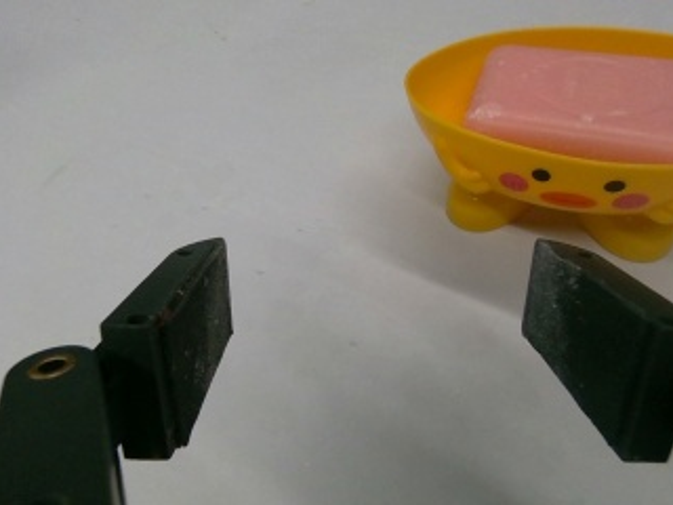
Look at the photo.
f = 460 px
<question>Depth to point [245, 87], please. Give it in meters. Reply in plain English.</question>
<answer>The camera depth at point [245, 87] is 0.289 metres.</answer>
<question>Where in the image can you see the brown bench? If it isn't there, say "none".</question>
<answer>none</answer>
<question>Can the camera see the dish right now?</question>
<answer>Yes.</answer>
